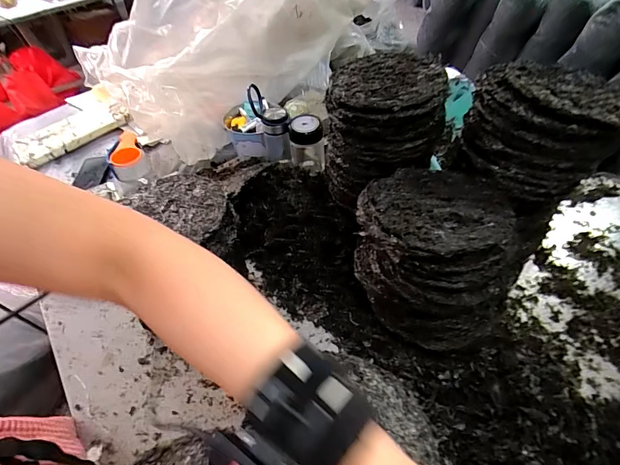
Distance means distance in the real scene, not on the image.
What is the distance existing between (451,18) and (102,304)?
210.3 cm

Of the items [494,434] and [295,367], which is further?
[494,434]

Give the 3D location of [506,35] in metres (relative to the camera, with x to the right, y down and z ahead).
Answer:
(0.938, -0.943, 1.681)

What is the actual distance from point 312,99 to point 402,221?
634 millimetres

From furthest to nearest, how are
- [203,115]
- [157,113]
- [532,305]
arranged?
1. [203,115]
2. [157,113]
3. [532,305]

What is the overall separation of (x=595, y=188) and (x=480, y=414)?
0.633 metres

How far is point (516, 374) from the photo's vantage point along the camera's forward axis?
0.529 metres

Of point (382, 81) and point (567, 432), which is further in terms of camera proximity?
point (382, 81)

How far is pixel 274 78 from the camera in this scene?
3.219 ft

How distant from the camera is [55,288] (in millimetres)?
233

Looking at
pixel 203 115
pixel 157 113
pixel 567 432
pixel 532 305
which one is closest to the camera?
pixel 567 432

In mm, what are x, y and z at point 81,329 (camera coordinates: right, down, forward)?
(-439, 187, 673)

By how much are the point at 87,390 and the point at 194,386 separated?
0.185 m

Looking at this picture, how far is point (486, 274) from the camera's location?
0.466 metres

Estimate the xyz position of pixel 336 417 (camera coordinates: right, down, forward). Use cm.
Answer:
(1.6, 10.9, 20.7)

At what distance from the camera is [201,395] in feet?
1.906

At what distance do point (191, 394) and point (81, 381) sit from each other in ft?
0.661

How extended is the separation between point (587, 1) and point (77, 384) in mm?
2129

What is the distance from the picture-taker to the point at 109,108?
109.7 centimetres

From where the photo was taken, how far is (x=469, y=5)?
1790 mm

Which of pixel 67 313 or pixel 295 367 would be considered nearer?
pixel 295 367

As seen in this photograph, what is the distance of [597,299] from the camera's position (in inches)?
25.08

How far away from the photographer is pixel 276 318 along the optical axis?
0.802 ft
